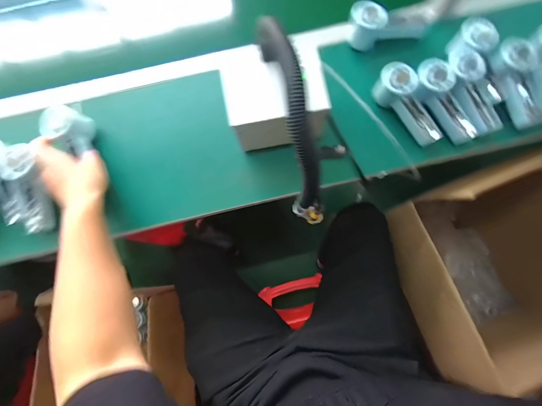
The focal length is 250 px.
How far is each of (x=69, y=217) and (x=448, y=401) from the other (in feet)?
1.762

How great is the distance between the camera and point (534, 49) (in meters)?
0.455

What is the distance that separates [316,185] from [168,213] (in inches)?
15.49

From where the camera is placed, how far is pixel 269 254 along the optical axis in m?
1.400

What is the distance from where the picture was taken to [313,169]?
0.342m

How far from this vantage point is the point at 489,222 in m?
0.806

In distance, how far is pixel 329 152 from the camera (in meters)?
0.494

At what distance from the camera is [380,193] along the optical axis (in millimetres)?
1017

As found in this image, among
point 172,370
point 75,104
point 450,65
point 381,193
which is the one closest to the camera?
point 450,65

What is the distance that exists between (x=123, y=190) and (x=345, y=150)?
47.4cm

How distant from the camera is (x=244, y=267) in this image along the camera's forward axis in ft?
4.618

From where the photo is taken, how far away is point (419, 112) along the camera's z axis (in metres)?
0.451

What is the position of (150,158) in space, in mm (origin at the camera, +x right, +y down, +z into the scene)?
(-274, -102, 582)

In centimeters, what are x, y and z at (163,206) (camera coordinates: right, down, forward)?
(-25.0, 0.9, 59.3)

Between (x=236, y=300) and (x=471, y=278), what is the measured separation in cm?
90.7

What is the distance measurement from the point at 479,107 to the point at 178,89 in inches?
23.88

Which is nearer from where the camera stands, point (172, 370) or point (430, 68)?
point (430, 68)

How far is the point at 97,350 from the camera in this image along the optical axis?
302 millimetres

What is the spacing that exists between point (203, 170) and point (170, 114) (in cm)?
14.6

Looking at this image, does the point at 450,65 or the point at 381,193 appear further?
the point at 381,193

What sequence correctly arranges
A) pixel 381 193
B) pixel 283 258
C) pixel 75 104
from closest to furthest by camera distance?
1. pixel 75 104
2. pixel 381 193
3. pixel 283 258

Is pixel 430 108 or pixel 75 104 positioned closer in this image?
pixel 430 108

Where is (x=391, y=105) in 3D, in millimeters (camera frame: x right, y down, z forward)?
(234, -188, 480)
